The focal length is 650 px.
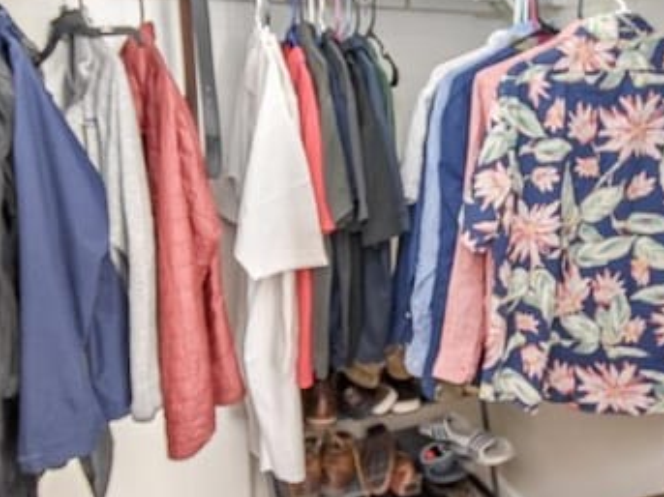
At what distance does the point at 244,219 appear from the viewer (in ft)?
4.60

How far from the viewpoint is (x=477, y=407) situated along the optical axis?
7.15 feet

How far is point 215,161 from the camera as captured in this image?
144 centimetres

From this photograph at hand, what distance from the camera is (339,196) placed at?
4.66 feet

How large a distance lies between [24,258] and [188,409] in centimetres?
45

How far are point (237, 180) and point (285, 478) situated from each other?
73cm

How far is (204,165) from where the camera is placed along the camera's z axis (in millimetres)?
1391

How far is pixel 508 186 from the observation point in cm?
115

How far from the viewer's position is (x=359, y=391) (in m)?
1.90

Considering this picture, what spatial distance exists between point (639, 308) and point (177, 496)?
1.46 meters

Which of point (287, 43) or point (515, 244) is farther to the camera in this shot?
point (287, 43)

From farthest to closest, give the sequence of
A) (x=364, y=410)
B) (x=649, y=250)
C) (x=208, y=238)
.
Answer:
(x=364, y=410) > (x=208, y=238) > (x=649, y=250)

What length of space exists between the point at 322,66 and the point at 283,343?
25.0 inches

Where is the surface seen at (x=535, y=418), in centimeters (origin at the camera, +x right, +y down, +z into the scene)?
(65, 54, 199)

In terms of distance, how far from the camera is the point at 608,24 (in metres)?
1.14

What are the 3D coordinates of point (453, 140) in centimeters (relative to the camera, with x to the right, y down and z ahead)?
(25, -22, 127)

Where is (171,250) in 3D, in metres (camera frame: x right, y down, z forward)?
(-0.31, 0.00, 1.36)

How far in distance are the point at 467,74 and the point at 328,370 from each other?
0.76m

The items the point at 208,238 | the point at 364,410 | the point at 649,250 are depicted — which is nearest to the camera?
the point at 649,250

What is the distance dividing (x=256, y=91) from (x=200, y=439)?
747 mm

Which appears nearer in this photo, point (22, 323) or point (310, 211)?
point (22, 323)

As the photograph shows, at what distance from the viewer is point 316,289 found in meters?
1.51

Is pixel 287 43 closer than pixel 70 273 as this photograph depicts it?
No
